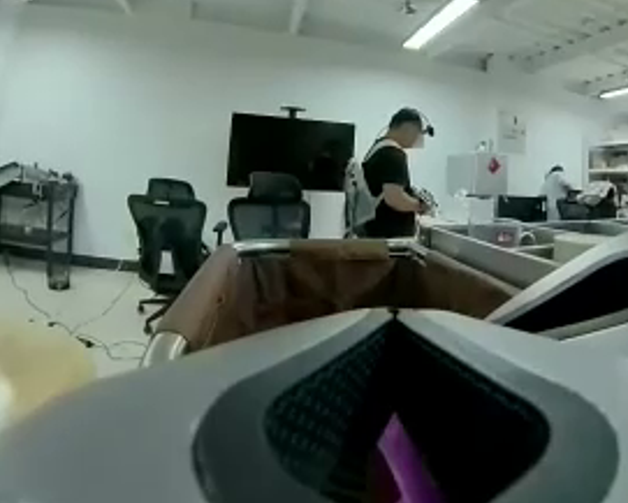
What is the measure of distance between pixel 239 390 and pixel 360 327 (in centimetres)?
4.0

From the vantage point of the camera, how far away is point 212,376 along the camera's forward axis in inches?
3.20

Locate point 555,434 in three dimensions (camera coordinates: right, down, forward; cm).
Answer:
(3.9, 3.5, 5.3)

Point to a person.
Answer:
[392, 177]

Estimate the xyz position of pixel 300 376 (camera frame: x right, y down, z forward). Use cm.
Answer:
(-0.3, 2.8, 8.1)

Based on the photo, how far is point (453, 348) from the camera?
3.45 inches

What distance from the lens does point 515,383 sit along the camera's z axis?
69mm

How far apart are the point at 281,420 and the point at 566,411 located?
0.06 metres

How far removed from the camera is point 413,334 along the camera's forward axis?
0.333ft

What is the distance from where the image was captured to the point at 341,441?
0.328 ft

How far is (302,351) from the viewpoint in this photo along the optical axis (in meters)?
0.09

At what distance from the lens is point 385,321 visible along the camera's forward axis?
0.349 ft

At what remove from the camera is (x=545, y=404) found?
0.06 meters
